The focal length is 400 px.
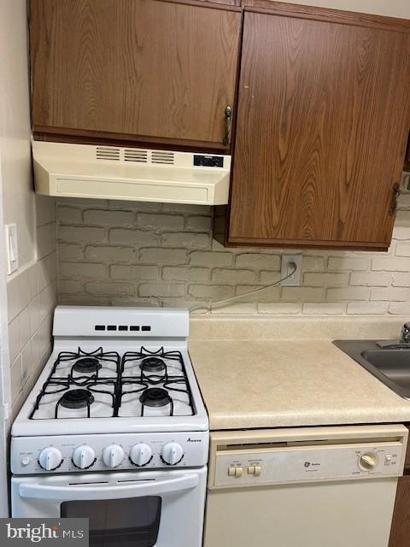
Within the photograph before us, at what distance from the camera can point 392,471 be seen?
3.97ft

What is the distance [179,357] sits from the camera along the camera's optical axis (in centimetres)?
149

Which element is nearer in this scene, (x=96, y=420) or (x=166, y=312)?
(x=96, y=420)

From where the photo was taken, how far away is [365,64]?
4.28ft

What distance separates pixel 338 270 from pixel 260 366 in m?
0.62

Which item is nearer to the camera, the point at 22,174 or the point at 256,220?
the point at 22,174

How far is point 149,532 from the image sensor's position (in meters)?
1.11

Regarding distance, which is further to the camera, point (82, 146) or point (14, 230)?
point (82, 146)

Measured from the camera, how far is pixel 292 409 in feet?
3.86

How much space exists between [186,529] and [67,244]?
107 centimetres

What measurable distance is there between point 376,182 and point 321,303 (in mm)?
613

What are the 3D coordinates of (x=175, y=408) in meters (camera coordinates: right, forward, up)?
(-0.09, 1.16, -0.39)

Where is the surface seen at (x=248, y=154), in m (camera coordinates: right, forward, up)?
(0.14, 1.29, 0.39)

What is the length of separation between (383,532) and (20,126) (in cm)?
166

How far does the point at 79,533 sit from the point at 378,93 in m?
1.60

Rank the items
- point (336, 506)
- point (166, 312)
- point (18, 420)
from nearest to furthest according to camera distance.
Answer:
point (18, 420) → point (336, 506) → point (166, 312)

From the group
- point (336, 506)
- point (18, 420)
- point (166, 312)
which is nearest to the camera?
point (18, 420)

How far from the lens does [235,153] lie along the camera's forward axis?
1289mm

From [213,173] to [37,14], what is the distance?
0.67 m

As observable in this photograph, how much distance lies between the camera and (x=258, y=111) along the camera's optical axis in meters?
1.27

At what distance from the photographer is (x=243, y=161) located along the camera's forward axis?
1.29 metres

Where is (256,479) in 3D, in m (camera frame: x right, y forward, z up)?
(0.15, 1.13, -0.59)

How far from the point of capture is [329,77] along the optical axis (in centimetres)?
129
